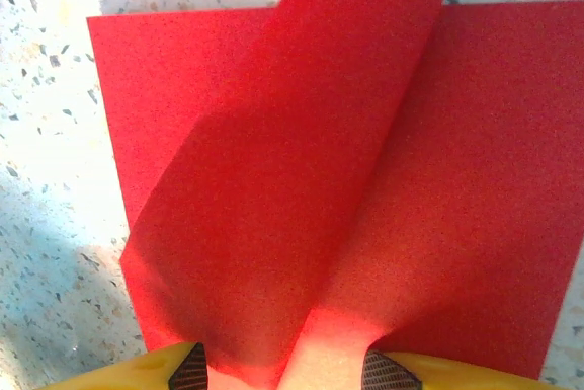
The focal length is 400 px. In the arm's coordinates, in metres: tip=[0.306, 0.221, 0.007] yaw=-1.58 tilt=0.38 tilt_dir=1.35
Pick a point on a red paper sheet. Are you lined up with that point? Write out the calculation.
Red paper sheet: pixel (250, 117)
Going straight down, the gripper lands at: (296, 359)
Offset right in the image ~ -0.008 m
Offset up in the image ~ 0.056 m
Image right, in the arm's axes = (cos(yaw), sin(yaw)) = (cos(-1.58), sin(-1.58)) = (-0.009, -1.000)
Image up, in the arm's axes = (-sin(yaw), cos(yaw)) = (1.000, -0.009)
Move = offset right * image right + offset up * image up = -0.008 * (-0.009, -1.000) + 0.056 * (1.000, -0.009) = (0.056, 0.007) m
New position = tip + move = (0.306, 0.221) + (0.056, 0.007) = (0.362, 0.228) m
Length of the move = sqrt(0.056**2 + 0.007**2) = 0.056 m
Lined up (within 0.02 m)? 0.056 >= 0.02, so no
